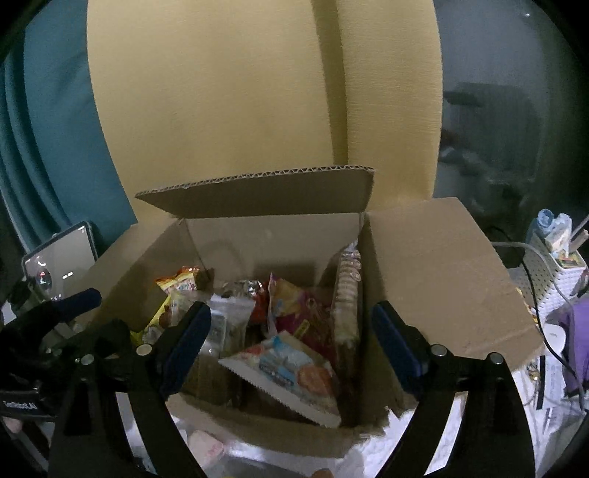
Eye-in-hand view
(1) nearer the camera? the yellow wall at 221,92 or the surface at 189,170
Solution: The yellow wall at 221,92
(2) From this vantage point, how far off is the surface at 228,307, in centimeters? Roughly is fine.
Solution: Roughly 22 centimeters
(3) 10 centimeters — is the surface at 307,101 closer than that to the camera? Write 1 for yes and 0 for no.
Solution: 0
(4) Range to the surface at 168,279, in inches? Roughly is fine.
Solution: Roughly 11 inches
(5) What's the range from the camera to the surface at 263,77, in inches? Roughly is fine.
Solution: Roughly 9 inches
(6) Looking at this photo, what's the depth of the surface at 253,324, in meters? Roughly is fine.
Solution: Roughly 0.23 meters
